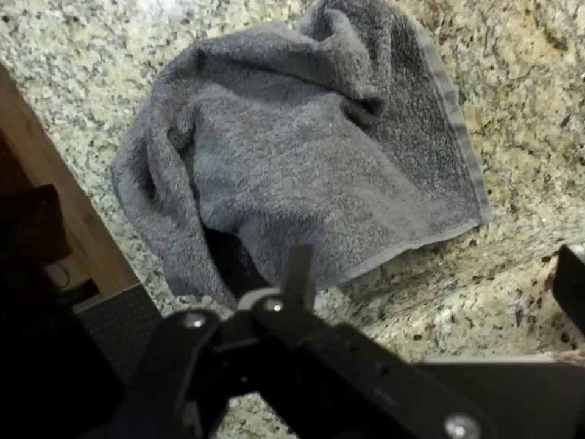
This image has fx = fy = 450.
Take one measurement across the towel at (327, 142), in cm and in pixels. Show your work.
Actual span ≈ 32.8 cm
Opposite edges: (124, 212), (457, 99)
Span in the image = √((457 − 124)² + (212 − 99)²) = 352 px
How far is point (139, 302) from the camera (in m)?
1.481
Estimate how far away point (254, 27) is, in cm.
37.3
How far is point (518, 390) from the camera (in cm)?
8.9
